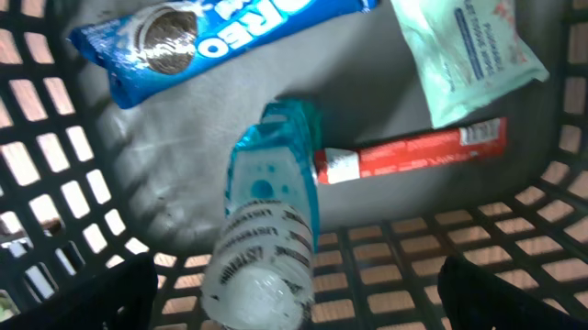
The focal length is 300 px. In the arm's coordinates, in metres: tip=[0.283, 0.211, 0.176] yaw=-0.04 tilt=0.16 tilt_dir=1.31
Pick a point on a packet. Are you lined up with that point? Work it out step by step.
Packet: pixel (158, 46)
Going straight down, the gripper lands at: (293, 270)
Error right in the image ≈ -0.087 m
Error up in the image ≈ 0.078 m
Image right, in the arm's axes = (cos(yaw), sin(yaw)) = (cos(-0.04), sin(-0.04)) = (0.999, -0.040)
Image up, in the arm's axes = (-sin(yaw), cos(yaw)) = (0.040, 0.999)
Move = error right × image right + error up × image up = -0.087 × (0.999, -0.040) + 0.078 × (0.040, 0.999) = (-0.084, 0.081) m
Target = tip + move = (0.283, 0.211) + (-0.084, 0.081) = (0.199, 0.292) m
Length of the move = √((-0.084)² + 0.081²) = 0.117 m
Lined up (within 0.02 m)? 0.117 ≥ 0.02, so no
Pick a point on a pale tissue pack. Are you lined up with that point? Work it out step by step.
Pale tissue pack: pixel (476, 60)
Going straight down, the gripper lands at: (293, 270)
Error right in the image ≈ 0.124 m
Error up in the image ≈ 0.071 m
Image right, in the arm's axes = (cos(yaw), sin(yaw)) = (cos(-0.04), sin(-0.04)) = (0.999, -0.040)
Image up, in the arm's axes = (-sin(yaw), cos(yaw)) = (0.040, 0.999)
Move = error right × image right + error up × image up = 0.124 × (0.999, -0.040) + 0.071 × (0.040, 0.999) = (0.127, 0.066) m
Target = tip + move = (0.283, 0.211) + (0.127, 0.066) = (0.410, 0.277) m
Length of the move = √(0.127² + 0.066²) = 0.143 m
Lined up (within 0.02 m)? 0.143 ≥ 0.02, so no
